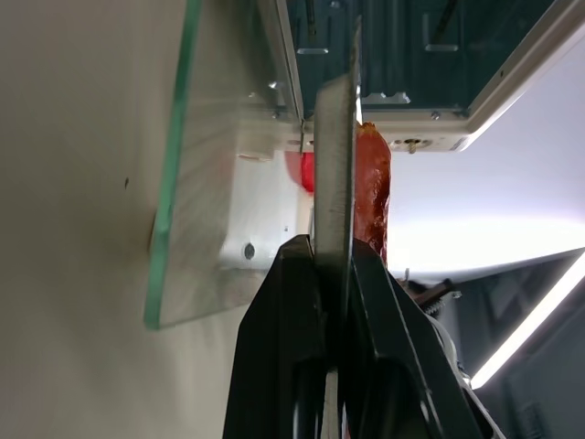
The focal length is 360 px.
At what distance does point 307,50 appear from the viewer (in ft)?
0.885

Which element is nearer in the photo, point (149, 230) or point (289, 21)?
point (149, 230)

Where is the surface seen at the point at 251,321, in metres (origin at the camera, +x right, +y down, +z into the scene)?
(-0.007, 0.018, 0.064)

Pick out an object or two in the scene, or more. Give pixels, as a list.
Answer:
- door (197, 165)

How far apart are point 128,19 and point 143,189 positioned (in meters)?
0.058

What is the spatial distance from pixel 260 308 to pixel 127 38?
0.108 metres

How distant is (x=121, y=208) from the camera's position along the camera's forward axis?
0.124m

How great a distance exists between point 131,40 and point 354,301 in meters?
0.117

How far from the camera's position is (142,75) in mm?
129

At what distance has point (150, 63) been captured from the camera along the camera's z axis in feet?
0.436

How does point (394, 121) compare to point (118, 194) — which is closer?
point (118, 194)

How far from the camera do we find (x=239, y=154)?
212 millimetres

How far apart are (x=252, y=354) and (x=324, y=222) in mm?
27

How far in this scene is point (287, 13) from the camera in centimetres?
23.0

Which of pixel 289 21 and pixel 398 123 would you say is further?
pixel 398 123

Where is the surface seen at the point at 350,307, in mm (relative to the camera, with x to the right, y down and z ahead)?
(10, 15, 64)

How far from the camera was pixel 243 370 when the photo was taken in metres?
0.059

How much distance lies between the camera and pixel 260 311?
0.066 meters
